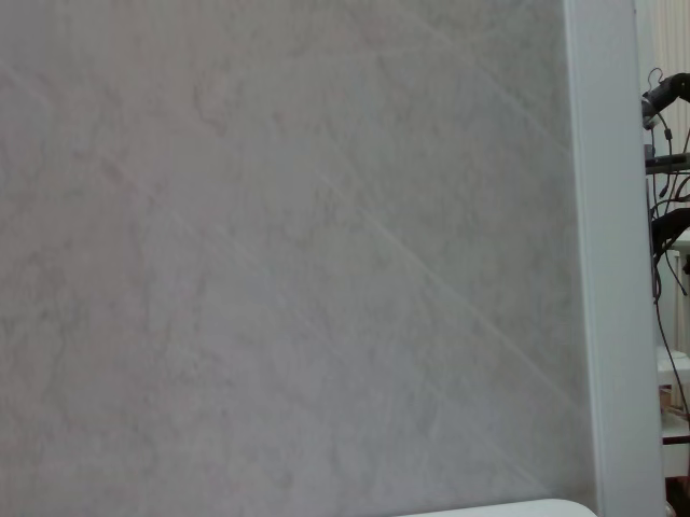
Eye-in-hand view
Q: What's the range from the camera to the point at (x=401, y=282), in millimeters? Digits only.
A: 538
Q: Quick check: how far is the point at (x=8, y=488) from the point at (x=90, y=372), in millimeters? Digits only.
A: 119
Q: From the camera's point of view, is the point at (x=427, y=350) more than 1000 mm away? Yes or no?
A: No.
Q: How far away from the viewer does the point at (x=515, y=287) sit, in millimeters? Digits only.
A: 546
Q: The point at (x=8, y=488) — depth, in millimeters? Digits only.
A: 539
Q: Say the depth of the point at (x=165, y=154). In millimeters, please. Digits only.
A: 517
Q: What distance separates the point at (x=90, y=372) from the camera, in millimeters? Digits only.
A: 533
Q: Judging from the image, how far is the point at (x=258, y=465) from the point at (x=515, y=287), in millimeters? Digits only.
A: 260
